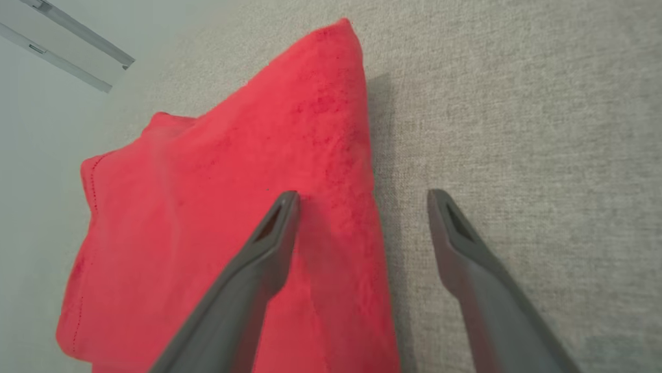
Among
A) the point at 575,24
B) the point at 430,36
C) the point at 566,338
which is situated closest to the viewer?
the point at 566,338

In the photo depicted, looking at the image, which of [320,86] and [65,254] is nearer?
[320,86]

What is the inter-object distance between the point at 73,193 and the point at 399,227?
430mm

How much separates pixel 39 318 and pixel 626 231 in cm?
47.2

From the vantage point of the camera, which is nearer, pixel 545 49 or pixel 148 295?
pixel 545 49

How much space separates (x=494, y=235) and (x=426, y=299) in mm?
33

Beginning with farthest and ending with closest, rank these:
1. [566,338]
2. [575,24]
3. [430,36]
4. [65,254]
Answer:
1. [65,254]
2. [430,36]
3. [575,24]
4. [566,338]

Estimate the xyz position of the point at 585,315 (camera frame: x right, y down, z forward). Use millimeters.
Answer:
(72, 37, 86)

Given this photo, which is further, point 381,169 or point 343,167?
point 381,169

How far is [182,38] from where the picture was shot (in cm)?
39.9

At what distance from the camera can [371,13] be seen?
189 mm

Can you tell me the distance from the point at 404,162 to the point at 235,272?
0.278ft

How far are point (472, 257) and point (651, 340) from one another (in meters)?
0.054

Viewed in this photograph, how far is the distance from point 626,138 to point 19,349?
1.784 ft

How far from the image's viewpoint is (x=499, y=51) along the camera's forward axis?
0.129 m

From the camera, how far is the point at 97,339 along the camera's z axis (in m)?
0.190

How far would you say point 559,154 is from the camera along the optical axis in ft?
0.336

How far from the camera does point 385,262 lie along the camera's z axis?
0.114 meters

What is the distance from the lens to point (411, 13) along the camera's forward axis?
16.9 centimetres

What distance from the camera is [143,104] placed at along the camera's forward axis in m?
0.368

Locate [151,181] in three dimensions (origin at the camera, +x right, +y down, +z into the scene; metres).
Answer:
(-0.100, -0.003, 0.184)

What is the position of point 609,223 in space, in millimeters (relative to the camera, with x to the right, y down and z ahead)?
(83, 11, 89)

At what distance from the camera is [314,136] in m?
0.120
